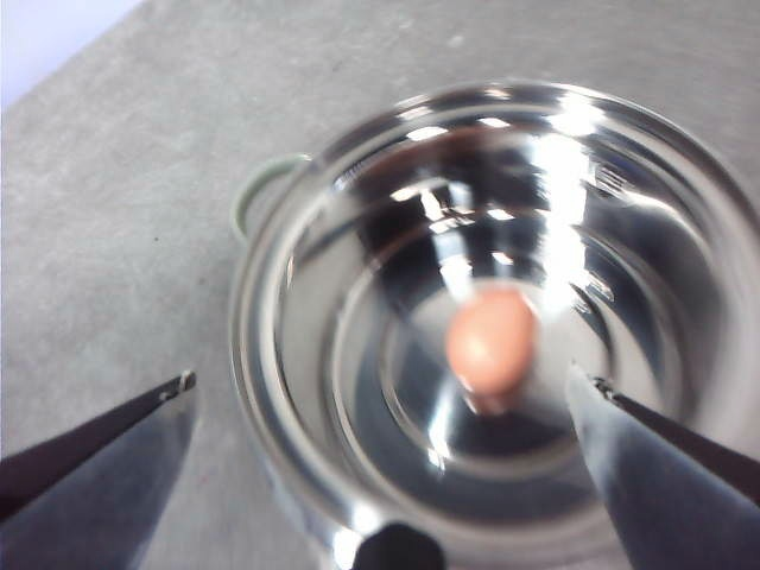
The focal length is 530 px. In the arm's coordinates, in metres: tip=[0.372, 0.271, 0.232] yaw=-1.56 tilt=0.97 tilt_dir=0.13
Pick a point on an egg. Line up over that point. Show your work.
Egg: at (491, 340)
Going straight down, the gripper lands at: (449, 534)
Error right in the image ≈ 0.032 m
Error up in the image ≈ 0.075 m
Image right, in the arm's axes = (cos(yaw), sin(yaw)) = (cos(-1.56), sin(-1.56)) = (0.011, -1.000)
Image up, in the arm's axes = (-sin(yaw), cos(yaw)) = (1.000, 0.011)
Move = error right · image right + error up · image up = 0.032 · (0.011, -1.000) + 0.075 · (1.000, 0.011) = (0.075, -0.031) m
Goal = tip + move = (0.372, 0.271) + (0.075, -0.031) = (0.447, 0.240) m
Length of the move = √(0.075² + (-0.031)²) = 0.081 m
Lined up before moving (within 0.02 m)? 0.081 ≥ 0.02, so no
